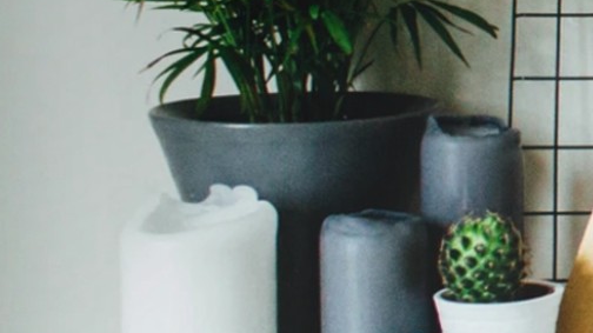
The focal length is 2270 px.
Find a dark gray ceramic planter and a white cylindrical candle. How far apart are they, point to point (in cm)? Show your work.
Dark gray ceramic planter: pixel (299, 182), depth ≈ 136.4 cm
White cylindrical candle: pixel (199, 302), depth ≈ 129.6 cm
Offset across the image ≈ 7.9 cm
Depth offset = 136.4 − 129.6 = 6.8 cm
Total distance = √(offset across the image² + depth offset²) = √(7.9² + 6.8²) = 10.4 cm
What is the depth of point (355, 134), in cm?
137.1
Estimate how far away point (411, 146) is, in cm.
141.8
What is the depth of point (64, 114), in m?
1.53
